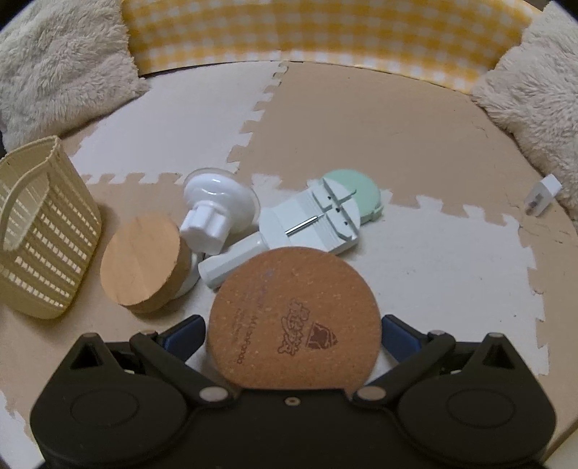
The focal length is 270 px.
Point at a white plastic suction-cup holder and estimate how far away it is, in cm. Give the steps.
Location: (221, 206)
Edges: (181, 234), (240, 183)
Size in the image = sqrt((240 - 181)**2 + (234 - 183)**2) = 78 px
Actual size ~ 4.8 cm
Distance from the camera = focal length * actual size / size in the image = 270 * 4.8 / 78 = 16.6 cm
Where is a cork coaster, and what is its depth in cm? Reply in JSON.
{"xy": [296, 318], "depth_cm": 12.5}
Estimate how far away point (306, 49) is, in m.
0.35
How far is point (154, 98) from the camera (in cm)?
34.3
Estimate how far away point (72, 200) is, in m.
0.16
